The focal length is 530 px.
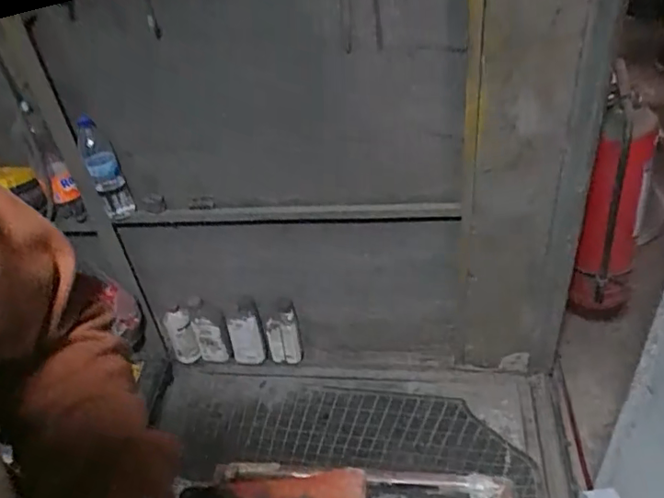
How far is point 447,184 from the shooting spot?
1.239m

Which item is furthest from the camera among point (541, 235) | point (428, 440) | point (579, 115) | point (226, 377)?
point (226, 377)

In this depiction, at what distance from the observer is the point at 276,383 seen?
1549 millimetres

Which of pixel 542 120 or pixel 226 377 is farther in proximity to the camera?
pixel 226 377

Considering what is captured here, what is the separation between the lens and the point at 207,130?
1.248 meters

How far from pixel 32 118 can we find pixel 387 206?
82.3 centimetres

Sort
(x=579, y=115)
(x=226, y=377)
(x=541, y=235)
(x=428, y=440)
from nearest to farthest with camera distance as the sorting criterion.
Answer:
(x=579, y=115)
(x=541, y=235)
(x=428, y=440)
(x=226, y=377)

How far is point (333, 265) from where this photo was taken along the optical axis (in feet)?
4.528

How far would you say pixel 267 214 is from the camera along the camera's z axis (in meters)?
1.318

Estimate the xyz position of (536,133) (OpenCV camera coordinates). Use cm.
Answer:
(43.8, -24.7, 113.4)

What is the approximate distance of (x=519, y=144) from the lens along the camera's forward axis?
115.6 cm

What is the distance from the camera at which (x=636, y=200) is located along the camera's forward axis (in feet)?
3.971

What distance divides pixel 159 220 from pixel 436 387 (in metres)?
0.898

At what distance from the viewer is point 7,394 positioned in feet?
1.042

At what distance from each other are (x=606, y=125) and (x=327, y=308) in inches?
31.53

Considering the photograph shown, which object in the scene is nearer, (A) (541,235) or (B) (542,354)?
(A) (541,235)

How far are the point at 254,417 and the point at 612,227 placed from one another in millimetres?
1075

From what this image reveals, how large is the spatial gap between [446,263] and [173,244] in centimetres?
72.5

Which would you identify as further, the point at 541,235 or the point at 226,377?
the point at 226,377

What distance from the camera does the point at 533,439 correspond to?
1.341 metres

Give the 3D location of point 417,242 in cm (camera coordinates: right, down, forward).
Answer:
(21.6, -1.8, 134.8)

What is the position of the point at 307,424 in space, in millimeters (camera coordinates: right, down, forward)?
(-69, 494, 1496)

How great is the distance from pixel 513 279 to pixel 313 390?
2.091ft
